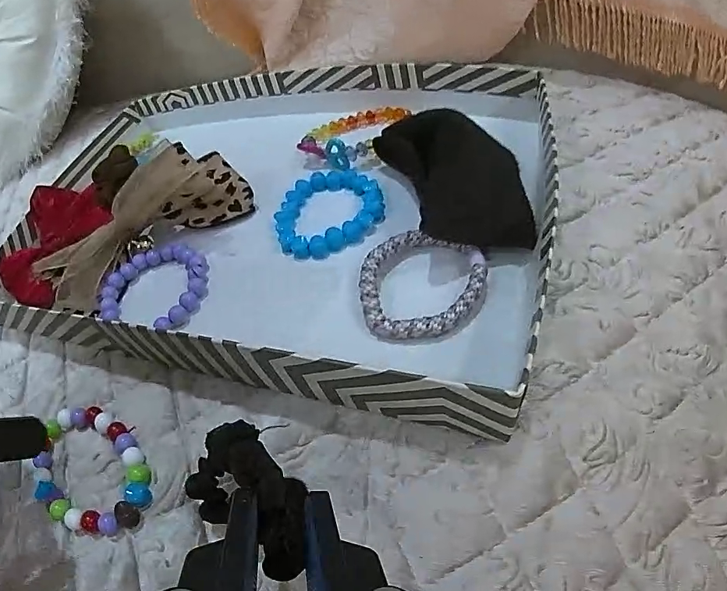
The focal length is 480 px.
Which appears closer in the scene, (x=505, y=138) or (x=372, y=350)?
(x=372, y=350)

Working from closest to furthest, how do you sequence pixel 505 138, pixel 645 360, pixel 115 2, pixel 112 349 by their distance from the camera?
pixel 645 360
pixel 112 349
pixel 505 138
pixel 115 2

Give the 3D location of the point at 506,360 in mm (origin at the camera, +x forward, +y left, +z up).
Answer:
(180, -56, -23)

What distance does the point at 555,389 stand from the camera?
6.73 inches

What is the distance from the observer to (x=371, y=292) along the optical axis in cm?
20.2

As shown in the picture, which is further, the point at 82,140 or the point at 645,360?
the point at 82,140

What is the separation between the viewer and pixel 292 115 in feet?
1.116

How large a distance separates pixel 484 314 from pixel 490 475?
6.8 centimetres

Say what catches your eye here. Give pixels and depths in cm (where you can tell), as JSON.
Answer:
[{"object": "purple bead bracelet", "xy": [152, 283]}, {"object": "blue bead bracelet", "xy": [328, 213]}, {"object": "black pouch", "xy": [461, 182], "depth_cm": 20.0}, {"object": "braided lilac band", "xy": [423, 283]}, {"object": "multicoloured bead bracelet", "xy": [94, 471]}, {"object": "striped tray", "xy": [304, 374], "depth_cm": 16.2}]

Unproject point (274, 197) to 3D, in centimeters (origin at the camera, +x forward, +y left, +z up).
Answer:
(27.5, 5.0, 5.8)

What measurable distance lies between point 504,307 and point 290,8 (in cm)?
33.2

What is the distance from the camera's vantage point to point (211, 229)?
0.268m

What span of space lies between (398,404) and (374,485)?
0.030 m

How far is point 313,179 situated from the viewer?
0.880 feet

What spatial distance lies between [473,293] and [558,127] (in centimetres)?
16.9

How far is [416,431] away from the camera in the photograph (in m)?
0.168

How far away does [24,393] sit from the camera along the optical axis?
21.8 centimetres

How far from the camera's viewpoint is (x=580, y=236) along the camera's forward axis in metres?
0.220
